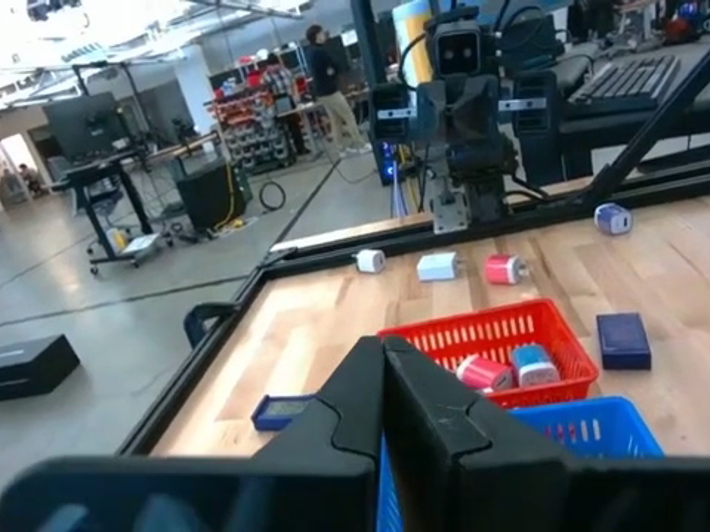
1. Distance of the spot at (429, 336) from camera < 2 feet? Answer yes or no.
Yes
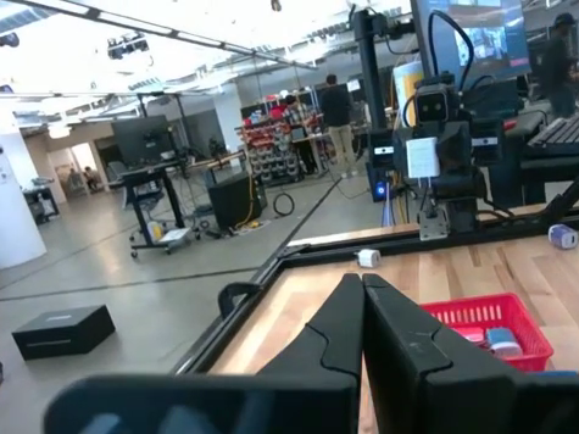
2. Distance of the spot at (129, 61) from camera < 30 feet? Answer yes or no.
Yes
